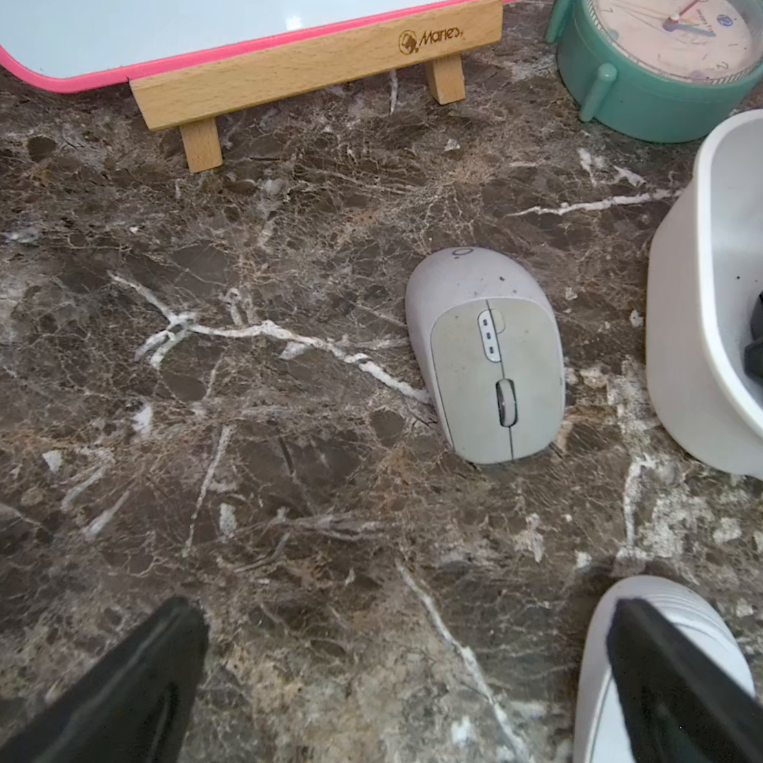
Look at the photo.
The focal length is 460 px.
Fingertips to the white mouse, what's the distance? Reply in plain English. The straight-line distance between the gripper tips and the white mouse is 5.0 in.
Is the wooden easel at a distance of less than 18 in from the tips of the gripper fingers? yes
